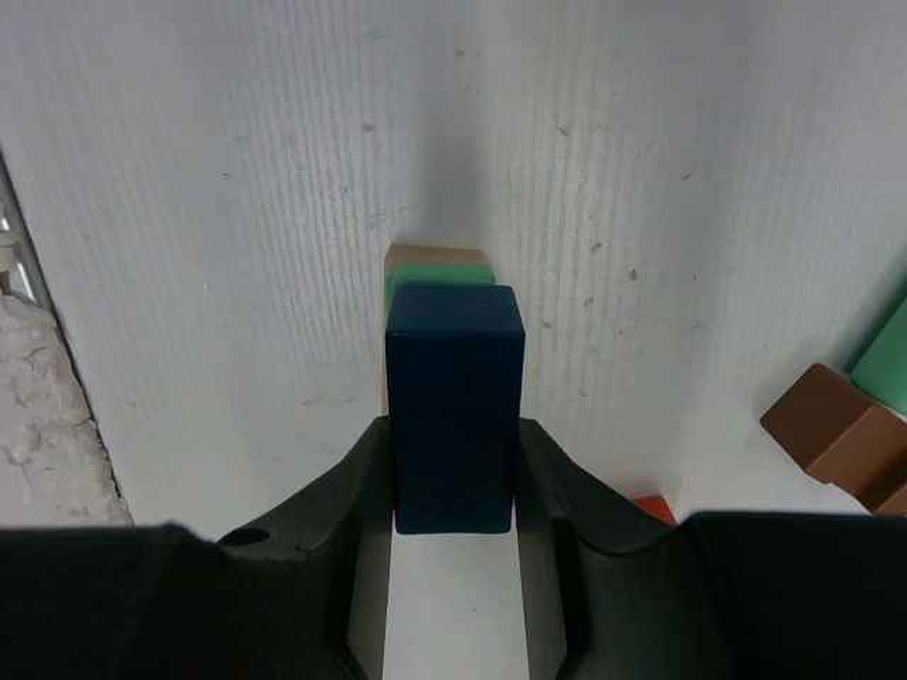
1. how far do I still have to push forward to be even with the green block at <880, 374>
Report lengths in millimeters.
24 mm
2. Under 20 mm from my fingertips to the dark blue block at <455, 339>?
nope
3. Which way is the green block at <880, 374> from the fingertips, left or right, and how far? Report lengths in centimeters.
13.3 cm right
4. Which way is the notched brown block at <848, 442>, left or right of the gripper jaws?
right
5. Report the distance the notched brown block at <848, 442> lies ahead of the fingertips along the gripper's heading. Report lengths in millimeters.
6 mm
